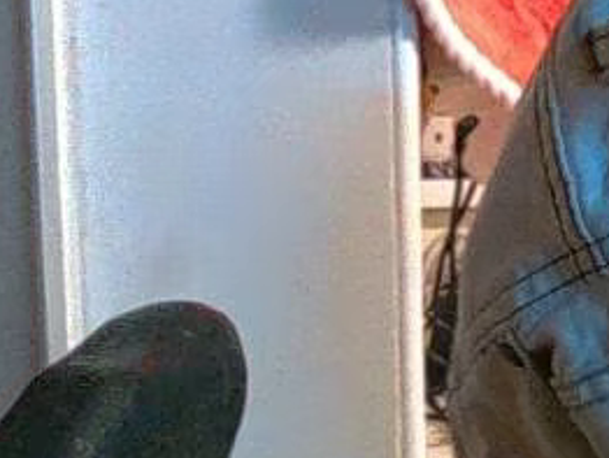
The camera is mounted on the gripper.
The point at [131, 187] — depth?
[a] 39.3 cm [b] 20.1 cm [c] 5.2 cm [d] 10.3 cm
[a]
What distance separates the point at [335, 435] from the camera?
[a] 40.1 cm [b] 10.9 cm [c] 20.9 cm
[a]
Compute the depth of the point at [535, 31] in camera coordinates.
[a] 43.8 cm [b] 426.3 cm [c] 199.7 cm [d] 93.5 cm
[a]
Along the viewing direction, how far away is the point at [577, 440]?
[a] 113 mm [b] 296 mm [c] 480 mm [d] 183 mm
[b]
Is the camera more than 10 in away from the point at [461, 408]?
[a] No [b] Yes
[b]
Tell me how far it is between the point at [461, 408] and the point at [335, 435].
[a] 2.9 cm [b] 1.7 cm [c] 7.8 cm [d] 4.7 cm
[c]
